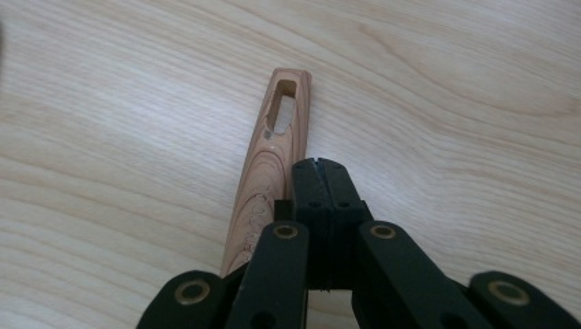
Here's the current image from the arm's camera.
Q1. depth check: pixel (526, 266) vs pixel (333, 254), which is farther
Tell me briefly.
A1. That's pixel (526, 266).

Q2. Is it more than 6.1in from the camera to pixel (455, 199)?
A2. no

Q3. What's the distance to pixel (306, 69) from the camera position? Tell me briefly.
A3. Depth: 5.0in.

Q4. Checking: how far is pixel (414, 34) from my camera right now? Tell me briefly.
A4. Approximately 5.1in.

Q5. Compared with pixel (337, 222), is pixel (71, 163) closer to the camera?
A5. no

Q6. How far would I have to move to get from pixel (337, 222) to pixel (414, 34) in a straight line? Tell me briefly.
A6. Close to 3.8in.

